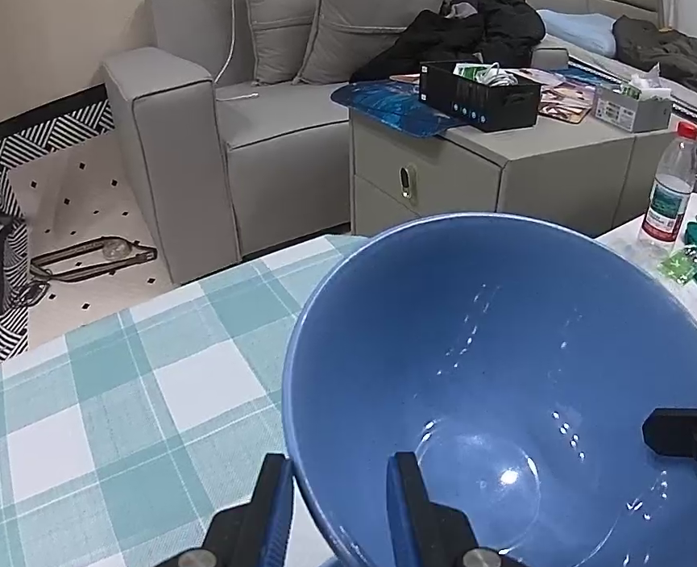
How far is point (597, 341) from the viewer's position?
7.52 inches

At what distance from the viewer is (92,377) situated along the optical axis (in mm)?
389

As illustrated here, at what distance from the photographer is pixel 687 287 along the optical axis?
62.1 centimetres

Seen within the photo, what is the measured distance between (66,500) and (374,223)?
81.3 cm

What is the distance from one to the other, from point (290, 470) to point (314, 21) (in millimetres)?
1454

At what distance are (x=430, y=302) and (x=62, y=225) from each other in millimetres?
1697

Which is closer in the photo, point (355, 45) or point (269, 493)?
point (269, 493)

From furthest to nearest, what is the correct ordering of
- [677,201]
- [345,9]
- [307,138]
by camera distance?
[345,9]
[307,138]
[677,201]

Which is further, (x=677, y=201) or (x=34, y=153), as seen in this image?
(x=34, y=153)

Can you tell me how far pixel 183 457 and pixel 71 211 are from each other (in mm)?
1590

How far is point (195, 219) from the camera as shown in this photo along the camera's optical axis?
1.10 meters

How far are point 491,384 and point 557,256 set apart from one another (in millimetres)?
61

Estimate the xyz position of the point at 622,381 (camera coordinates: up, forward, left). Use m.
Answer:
(-0.039, 0.183, -0.116)

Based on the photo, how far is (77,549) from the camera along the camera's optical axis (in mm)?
261

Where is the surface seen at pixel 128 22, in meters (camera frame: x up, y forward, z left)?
(0.891, 1.366, 0.717)

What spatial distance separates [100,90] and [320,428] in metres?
1.69

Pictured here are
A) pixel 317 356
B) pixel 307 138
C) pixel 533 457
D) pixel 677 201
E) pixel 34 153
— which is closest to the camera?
pixel 317 356

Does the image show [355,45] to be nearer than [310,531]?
No

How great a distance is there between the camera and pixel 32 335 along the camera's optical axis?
1.08 meters

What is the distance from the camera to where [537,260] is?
0.644 ft

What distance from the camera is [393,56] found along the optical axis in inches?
52.06

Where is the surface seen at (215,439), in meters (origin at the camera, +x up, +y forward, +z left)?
(-0.113, 0.340, 0.098)

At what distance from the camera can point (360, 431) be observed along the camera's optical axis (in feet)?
0.53
